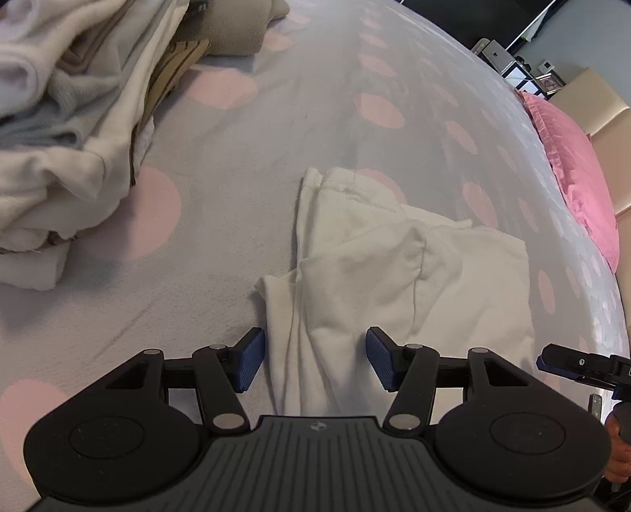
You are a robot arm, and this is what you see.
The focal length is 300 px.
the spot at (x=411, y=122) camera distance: 13.7 inches
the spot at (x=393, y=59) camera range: 18.1 inches
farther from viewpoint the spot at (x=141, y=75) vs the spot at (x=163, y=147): The spot at (x=163, y=147)
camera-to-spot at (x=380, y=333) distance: 5.2 inches
